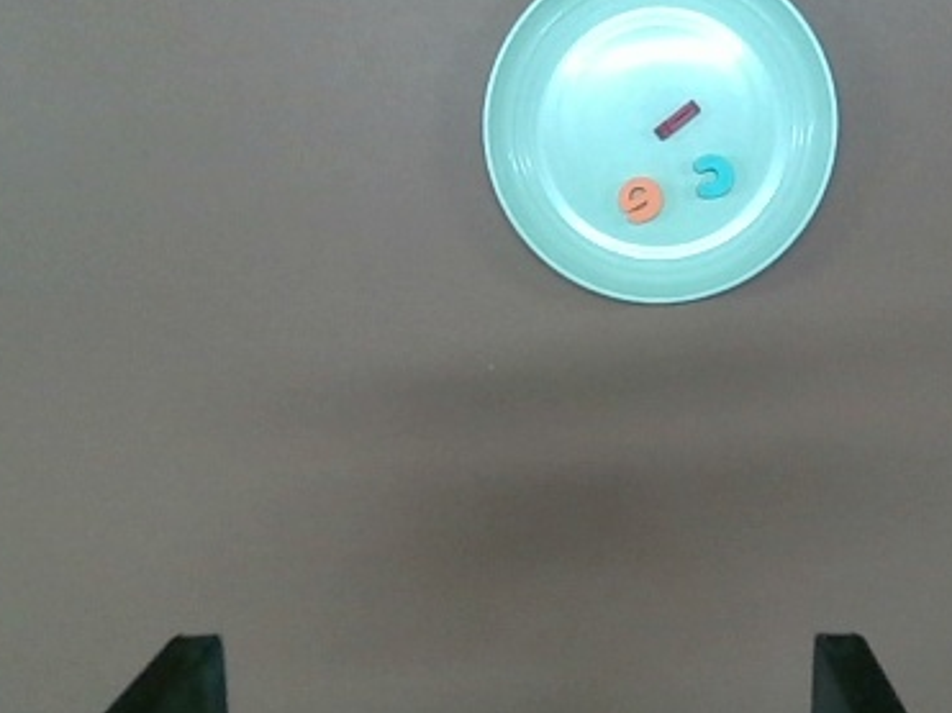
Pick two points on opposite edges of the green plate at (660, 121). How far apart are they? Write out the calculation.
Actual size ≈ 19.7 cm
Edges: (536, 0), (784, 248)
Size in the image = √((784 − 536)² + (248 − 0)²) = 351 px
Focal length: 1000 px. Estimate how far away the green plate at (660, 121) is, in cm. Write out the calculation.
Depth = focal length × actual size ÷ size in the image = 1000 × 19.7 ÷ 351 = 56.1 cm
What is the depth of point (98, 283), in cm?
60.3
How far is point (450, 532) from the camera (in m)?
0.618
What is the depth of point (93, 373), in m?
0.611
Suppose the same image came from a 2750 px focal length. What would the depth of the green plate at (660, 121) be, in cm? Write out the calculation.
Depth = focal length × actual size ÷ size in the image = 2750 × 19.7 ÷ 351 = 154.3 cm
